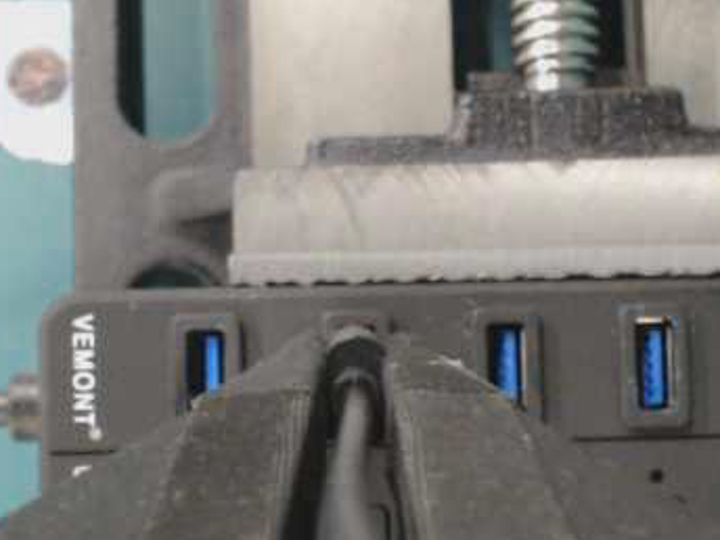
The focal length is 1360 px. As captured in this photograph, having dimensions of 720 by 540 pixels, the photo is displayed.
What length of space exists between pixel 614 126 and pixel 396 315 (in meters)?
0.044

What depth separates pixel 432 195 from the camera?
194 millimetres

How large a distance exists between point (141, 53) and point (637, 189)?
0.102 metres

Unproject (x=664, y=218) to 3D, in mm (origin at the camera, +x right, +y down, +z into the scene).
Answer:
(43, -7, 194)

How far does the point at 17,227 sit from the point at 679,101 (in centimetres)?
11.9

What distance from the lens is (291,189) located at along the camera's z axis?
0.193 meters

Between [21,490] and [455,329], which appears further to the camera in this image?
[21,490]

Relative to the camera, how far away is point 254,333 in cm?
18.8

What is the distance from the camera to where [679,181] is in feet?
0.639

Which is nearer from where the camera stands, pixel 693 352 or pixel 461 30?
pixel 693 352

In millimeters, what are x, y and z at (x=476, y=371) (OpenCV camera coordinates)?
(16, 14, 186)

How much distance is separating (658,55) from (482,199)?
5.0 centimetres

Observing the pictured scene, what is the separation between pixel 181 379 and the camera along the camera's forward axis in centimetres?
18.6

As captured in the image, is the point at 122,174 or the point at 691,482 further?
the point at 122,174

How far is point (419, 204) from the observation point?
0.194m

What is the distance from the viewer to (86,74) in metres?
0.242

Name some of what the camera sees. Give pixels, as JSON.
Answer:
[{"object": "small black rectangular USB plug", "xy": [348, 350]}]

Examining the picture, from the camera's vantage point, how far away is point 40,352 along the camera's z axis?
188 millimetres
